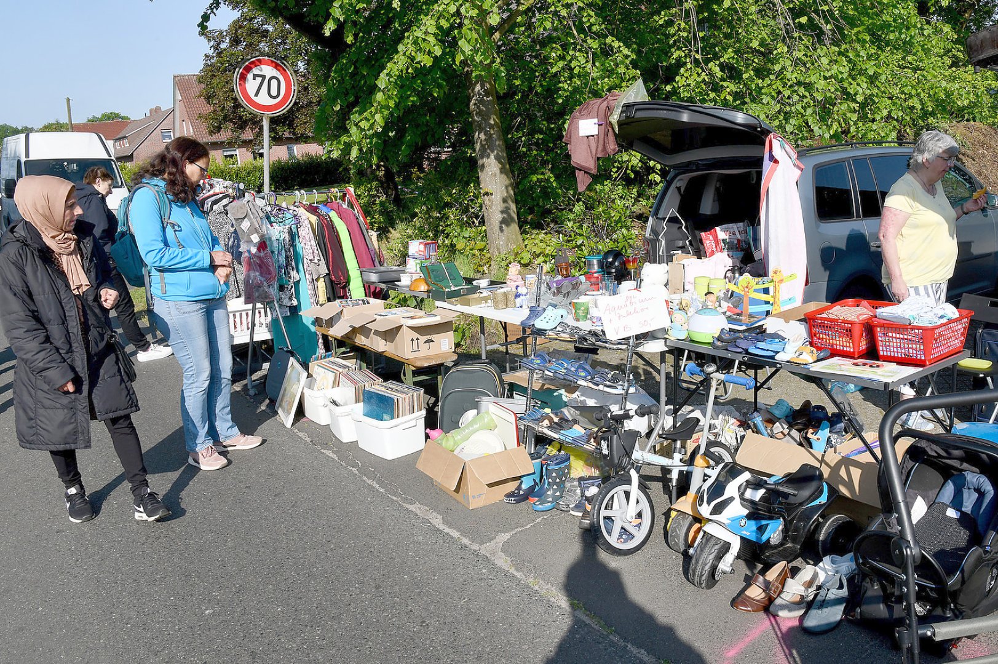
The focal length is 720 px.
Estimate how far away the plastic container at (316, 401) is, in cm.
596.5
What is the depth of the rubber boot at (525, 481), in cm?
443.8
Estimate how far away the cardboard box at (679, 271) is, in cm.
508.6
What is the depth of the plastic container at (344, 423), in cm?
554.3
